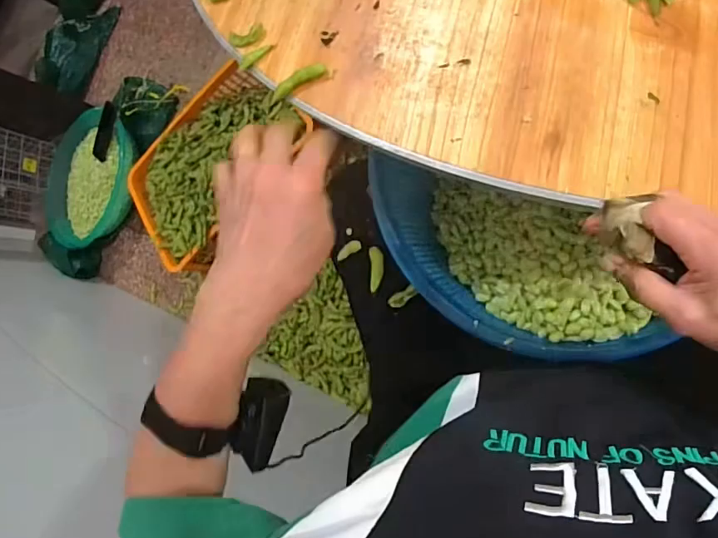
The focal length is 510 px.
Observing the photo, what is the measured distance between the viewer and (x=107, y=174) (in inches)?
52.03

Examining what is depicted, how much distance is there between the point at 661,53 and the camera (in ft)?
0.99

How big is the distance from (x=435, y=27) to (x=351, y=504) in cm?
33.6

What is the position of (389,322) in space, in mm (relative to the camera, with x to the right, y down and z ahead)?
(32, 56, 542)

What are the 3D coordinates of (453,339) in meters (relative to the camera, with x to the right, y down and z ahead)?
(0.091, 0.069, 0.491)

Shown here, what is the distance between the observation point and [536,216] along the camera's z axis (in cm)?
49.9

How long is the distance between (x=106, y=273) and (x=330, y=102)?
4.210 ft

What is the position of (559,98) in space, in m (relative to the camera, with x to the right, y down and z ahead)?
(0.135, -0.124, 0.329)

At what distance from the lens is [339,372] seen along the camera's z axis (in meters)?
1.09

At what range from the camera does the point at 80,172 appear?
53.63 inches

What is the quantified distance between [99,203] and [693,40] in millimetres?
1460

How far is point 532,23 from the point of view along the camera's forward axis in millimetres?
341

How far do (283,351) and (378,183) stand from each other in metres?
0.75

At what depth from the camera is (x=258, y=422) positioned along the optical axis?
13.87 inches

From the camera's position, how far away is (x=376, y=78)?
0.38 meters

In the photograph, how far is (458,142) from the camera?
35.4 cm
